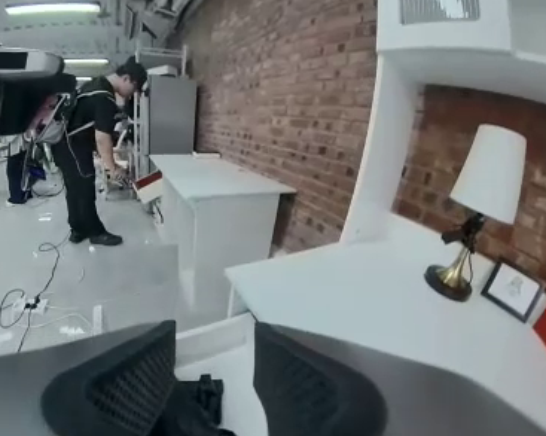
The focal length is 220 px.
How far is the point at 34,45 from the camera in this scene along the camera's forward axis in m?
2.324

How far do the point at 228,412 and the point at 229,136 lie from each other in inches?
68.94

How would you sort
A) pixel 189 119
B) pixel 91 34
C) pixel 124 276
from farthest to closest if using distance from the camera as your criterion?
pixel 91 34 → pixel 189 119 → pixel 124 276

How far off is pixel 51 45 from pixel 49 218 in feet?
15.156

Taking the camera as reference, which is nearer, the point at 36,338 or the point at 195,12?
the point at 36,338

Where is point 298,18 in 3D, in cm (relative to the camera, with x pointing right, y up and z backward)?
(19.4, 105.8, -99.3)

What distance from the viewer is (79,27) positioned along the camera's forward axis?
2327mm

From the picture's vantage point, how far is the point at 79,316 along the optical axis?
87.9 centimetres

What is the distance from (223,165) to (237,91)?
59.4cm

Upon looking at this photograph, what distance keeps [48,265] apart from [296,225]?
1.762 m

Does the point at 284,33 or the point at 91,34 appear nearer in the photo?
the point at 284,33

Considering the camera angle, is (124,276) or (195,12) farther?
(195,12)

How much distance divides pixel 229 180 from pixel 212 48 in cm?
158.8

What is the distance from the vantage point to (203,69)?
79.23 inches

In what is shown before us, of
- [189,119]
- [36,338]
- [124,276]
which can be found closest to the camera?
[36,338]

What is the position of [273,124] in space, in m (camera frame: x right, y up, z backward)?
(0.015, 0.559, -1.302)

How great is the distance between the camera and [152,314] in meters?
1.096

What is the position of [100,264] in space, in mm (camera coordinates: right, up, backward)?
(-1238, -356, -1311)

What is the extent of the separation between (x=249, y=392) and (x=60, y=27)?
5.558m

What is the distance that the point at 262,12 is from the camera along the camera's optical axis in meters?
1.186

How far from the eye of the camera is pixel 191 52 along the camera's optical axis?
2.235 m

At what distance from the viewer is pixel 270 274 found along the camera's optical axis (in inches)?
17.97

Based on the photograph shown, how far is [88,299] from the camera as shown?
39.55 inches
